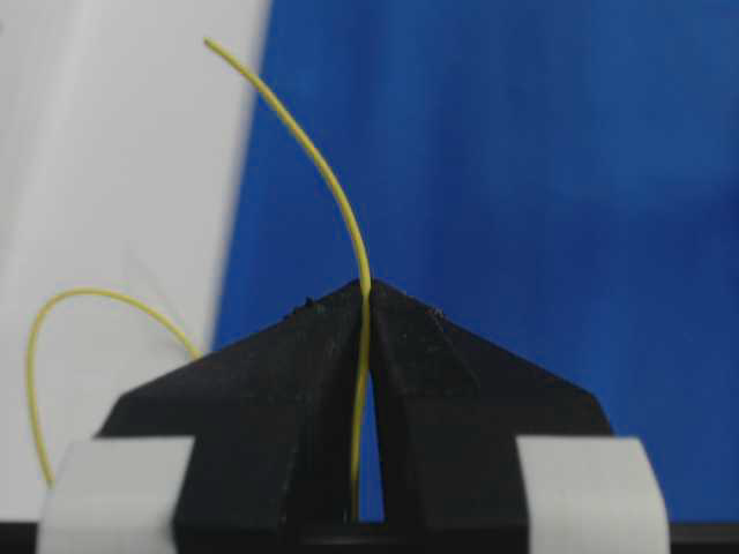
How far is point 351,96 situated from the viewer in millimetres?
347

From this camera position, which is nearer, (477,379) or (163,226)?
(477,379)

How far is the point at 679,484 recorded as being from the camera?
339 millimetres

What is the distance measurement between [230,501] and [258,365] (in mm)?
28

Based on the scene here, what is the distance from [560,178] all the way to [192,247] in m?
0.179

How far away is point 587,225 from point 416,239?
0.087m

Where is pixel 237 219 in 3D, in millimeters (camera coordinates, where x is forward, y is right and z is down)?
(322, -52, -23)

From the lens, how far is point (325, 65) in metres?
0.347

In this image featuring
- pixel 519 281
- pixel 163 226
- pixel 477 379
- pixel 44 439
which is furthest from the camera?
pixel 519 281

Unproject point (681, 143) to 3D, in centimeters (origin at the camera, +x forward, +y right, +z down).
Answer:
(37.8, 16.8, -6.6)

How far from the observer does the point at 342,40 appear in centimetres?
35.0

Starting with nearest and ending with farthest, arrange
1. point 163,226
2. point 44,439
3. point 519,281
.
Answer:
point 44,439, point 163,226, point 519,281

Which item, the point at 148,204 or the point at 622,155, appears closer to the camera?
the point at 148,204

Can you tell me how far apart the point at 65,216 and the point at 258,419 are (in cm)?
25.4

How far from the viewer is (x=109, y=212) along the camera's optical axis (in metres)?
0.304

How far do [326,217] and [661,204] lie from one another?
0.561ft

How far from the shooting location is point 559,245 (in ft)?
1.154

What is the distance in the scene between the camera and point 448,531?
63 mm

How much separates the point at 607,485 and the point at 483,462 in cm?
1.1

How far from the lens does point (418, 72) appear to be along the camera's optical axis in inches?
13.95

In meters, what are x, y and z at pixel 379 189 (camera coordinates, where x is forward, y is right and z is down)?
(0.341, 0.011, -0.038)

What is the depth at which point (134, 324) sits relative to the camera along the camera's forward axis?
297 millimetres

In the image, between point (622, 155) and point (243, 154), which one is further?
point (622, 155)
